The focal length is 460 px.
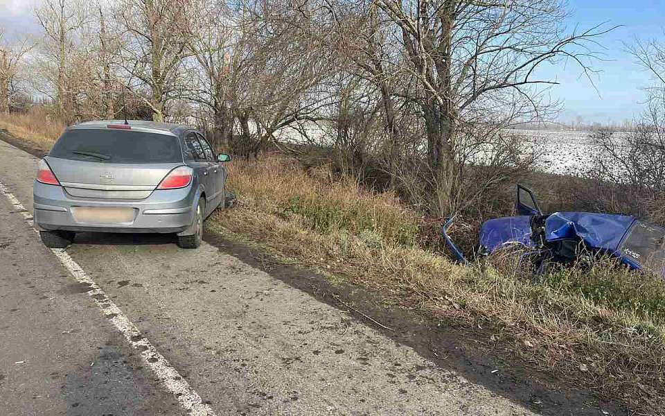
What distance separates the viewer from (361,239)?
6.50 meters

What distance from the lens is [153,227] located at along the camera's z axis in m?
5.50

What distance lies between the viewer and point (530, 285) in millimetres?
4863

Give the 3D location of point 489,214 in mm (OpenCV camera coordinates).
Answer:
(3174, 133, 9211)

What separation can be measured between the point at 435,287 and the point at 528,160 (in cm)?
594

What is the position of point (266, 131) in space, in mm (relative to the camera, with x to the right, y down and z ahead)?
(-2084, -2412, 14344)

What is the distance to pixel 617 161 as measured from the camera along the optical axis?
31.7 feet

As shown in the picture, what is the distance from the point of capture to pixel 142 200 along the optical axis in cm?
541

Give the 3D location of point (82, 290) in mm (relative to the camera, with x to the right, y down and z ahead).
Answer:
(-2556, 840, 4660)

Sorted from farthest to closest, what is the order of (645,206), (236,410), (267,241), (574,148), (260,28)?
(574,148) > (260,28) > (645,206) > (267,241) > (236,410)

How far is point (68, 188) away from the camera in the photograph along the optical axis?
5355 mm

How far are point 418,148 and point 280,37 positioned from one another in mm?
3758

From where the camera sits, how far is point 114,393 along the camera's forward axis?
297 cm

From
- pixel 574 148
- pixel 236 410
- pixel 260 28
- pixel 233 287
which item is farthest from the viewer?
pixel 574 148

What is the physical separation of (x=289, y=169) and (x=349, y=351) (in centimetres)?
930

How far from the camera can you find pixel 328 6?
8578 mm

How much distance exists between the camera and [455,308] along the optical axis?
443 centimetres

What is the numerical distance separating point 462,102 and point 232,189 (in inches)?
207

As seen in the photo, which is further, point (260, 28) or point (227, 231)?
point (260, 28)

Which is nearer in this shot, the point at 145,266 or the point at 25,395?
the point at 25,395

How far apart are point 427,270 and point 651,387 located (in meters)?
2.43

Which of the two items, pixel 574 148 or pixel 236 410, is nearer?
pixel 236 410

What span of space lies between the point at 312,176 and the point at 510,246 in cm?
685
